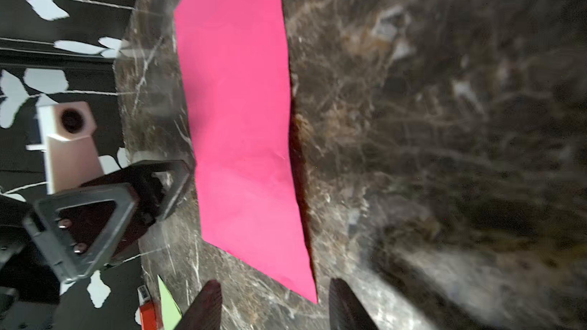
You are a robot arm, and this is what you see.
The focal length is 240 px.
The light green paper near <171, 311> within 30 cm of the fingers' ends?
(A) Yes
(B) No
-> (B)
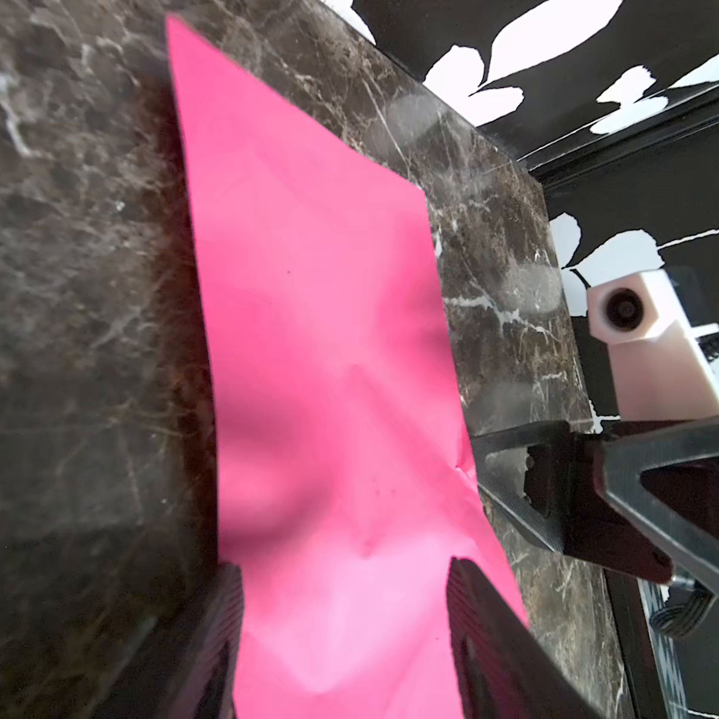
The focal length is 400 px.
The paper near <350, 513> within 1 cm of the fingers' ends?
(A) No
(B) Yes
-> (A)
